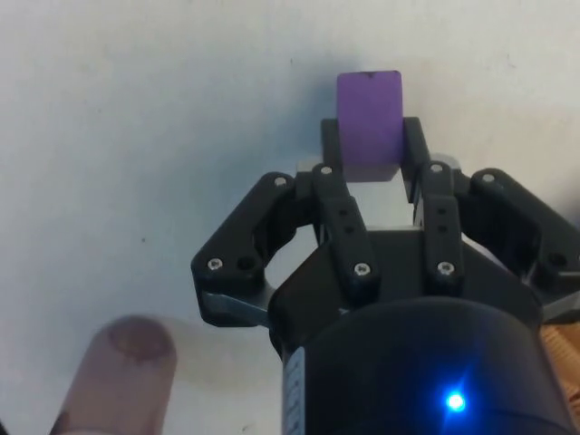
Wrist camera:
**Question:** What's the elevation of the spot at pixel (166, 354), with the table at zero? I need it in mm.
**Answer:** About 18 mm

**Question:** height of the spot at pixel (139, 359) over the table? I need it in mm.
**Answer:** About 35 mm

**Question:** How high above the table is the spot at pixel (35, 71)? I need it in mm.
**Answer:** About 0 mm

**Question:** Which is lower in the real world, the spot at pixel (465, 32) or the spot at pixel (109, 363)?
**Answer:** The spot at pixel (465, 32)

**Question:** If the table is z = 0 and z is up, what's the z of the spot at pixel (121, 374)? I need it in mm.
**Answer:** About 54 mm

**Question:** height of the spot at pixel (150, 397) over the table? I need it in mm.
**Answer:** About 62 mm

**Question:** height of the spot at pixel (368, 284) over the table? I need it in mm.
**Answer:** About 177 mm

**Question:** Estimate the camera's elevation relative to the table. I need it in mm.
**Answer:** About 274 mm

